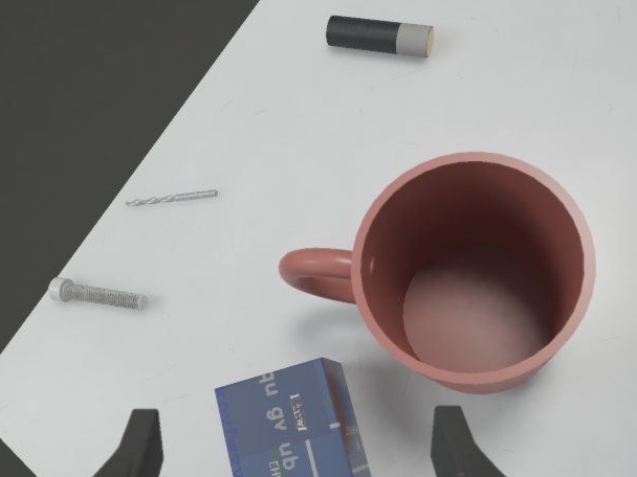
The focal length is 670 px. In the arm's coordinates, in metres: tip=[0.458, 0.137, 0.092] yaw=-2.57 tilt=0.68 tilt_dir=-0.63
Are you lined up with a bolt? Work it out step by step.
Bolt: pixel (94, 294)
Spot straight below the gripper: (384, 424)
Error right in the image: about -0.142 m
Error up in the image: about 0.065 m
Image right, in the arm's axes = (cos(yaw), sin(yaw)) = (cos(-2.57), sin(-2.57)) = (-0.841, -0.541)
Image up, in the arm's axes = (-sin(yaw), cos(yaw)) = (0.541, -0.841)
Move = error right * image right + error up * image up = -0.142 * (-0.841, -0.541) + 0.065 * (0.541, -0.841) = (0.155, 0.022) m
Target = tip + move = (0.458, 0.137) + (0.155, 0.022) = (0.613, 0.159) m
Distance to move = sqrt(0.155^2 + 0.022^2) = 0.157 m
Lined up (within 0.02 m)? 0.157 >= 0.02, so no
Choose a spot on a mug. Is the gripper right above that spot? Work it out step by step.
Mug: pixel (463, 270)
Spot straight below the gripper: (384, 424)
Error right in the image: about 0.038 m
Error up in the image: about 0.066 m
Image right, in the arm's axes = (cos(yaw), sin(yaw)) = (cos(-2.57), sin(-2.57)) = (-0.841, -0.541)
Image up, in the arm's axes = (-sin(yaw), cos(yaw)) = (0.541, -0.841)
Move = error right * image right + error up * image up = 0.038 * (-0.841, -0.541) + 0.066 * (0.541, -0.841) = (0.004, -0.076) m
Target = tip + move = (0.458, 0.137) + (0.004, -0.076) = (0.462, 0.061) m
Distance to move = sqrt(0.004^2 + (-0.076)^2) = 0.076 m
Lined up (within 0.02 m)? 0.076 >= 0.02, so no
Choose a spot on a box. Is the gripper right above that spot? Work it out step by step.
Box: pixel (298, 462)
Spot straight below the gripper: (384, 424)
Error right in the image: about -0.029 m
Error up in the image: about -0.014 m
Image right, in the arm's axes = (cos(yaw), sin(yaw)) = (cos(-2.57), sin(-2.57)) = (-0.841, -0.541)
Image up, in the arm's axes = (-sin(yaw), cos(yaw)) = (0.541, -0.841)
Move = error right * image right + error up * image up = -0.029 * (-0.841, -0.541) + (-0.014) * (0.541, -0.841) = (0.017, 0.027) m
Target = tip + move = (0.458, 0.137) + (0.017, 0.027) = (0.475, 0.164) m
Distance to move = sqrt(0.017^2 + 0.027^2) = 0.032 m
Lined up (within 0.02 m)? 0.032 >= 0.02, so no
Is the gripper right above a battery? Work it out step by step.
Battery: pixel (379, 36)
Spot straight below the gripper: (384, 424)
Error right in the image: about 0.006 m
Error up in the image: about 0.179 m
Image right, in the arm's axes = (cos(yaw), sin(yaw)) = (cos(-2.57), sin(-2.57)) = (-0.841, -0.541)
Image up, in the arm's axes = (-sin(yaw), cos(yaw)) = (0.541, -0.841)
Move = error right * image right + error up * image up = 0.006 * (-0.841, -0.541) + 0.179 * (0.541, -0.841) = (0.092, -0.154) m
Target = tip + move = (0.458, 0.137) + (0.092, -0.154) = (0.550, -0.017) m
Distance to move = sqrt(0.092^2 + (-0.154)^2) = 0.179 m
Lined up (within 0.02 m)? 0.179 >= 0.02, so no
